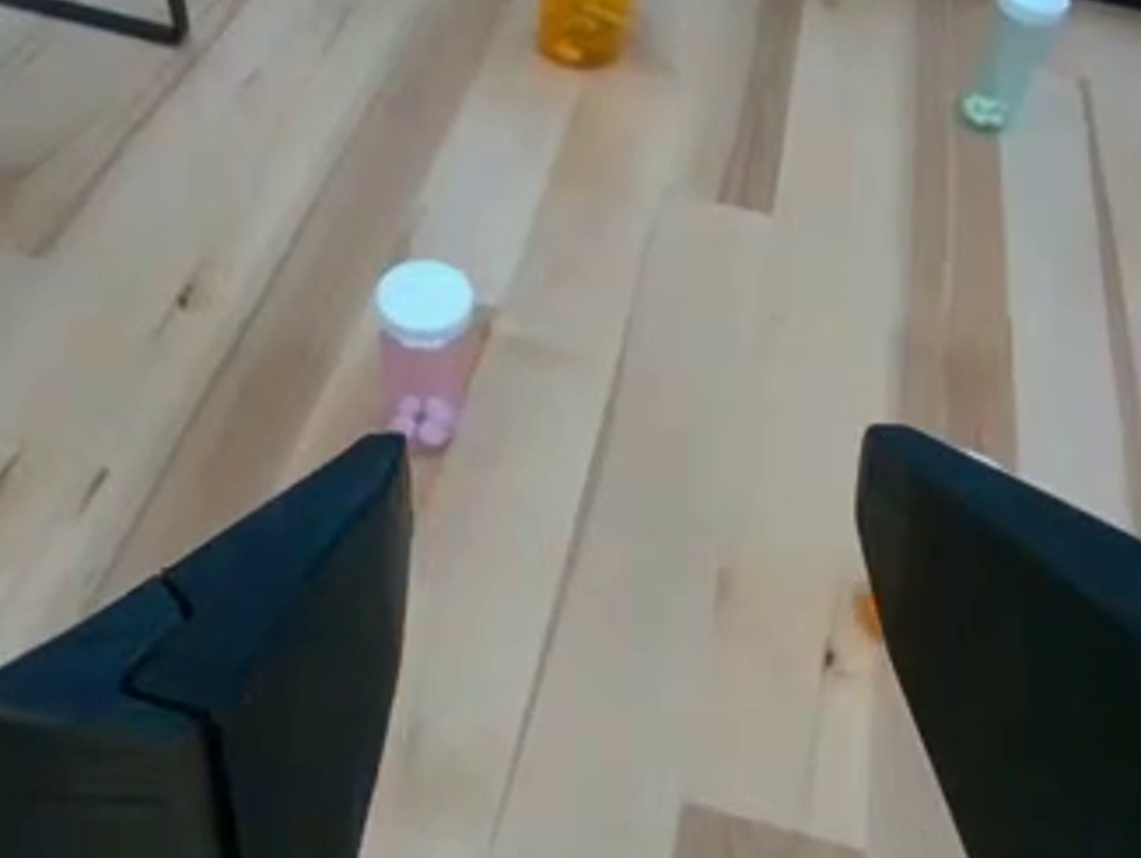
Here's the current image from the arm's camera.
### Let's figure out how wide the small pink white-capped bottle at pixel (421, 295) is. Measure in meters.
I'd estimate 0.025 meters.

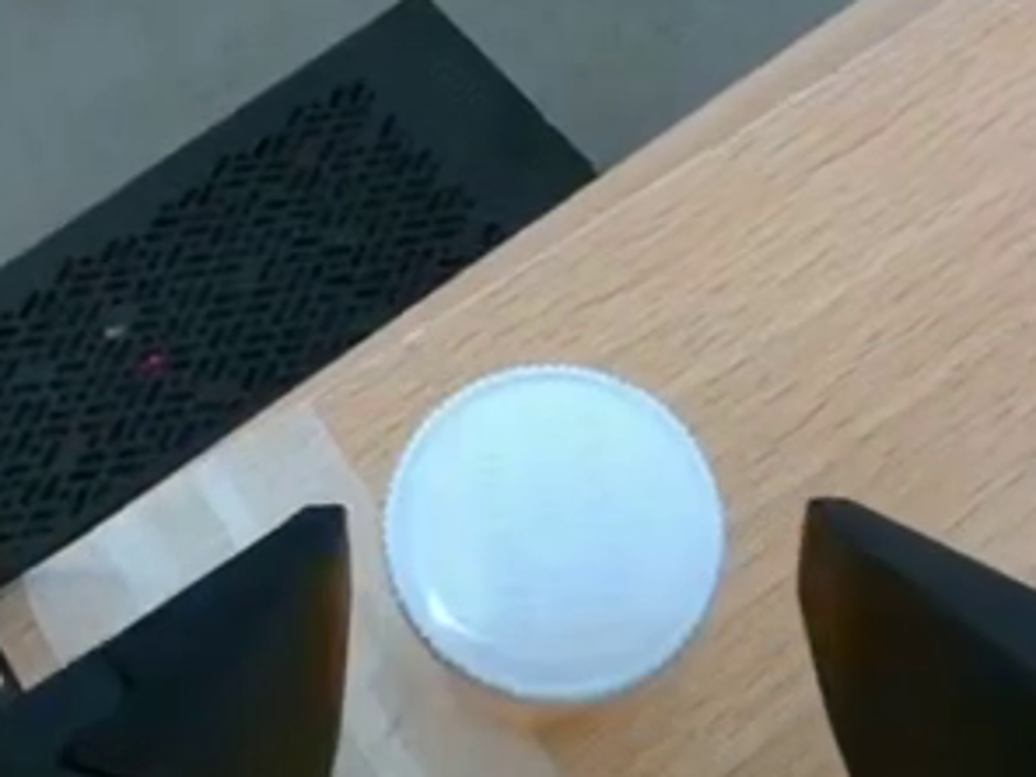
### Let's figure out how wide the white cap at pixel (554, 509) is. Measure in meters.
I'd estimate 0.026 meters.

